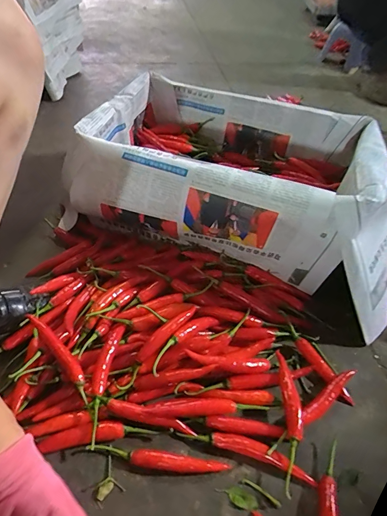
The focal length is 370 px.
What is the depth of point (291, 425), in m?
0.466
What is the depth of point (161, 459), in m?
0.443
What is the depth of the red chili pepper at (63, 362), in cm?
50.4
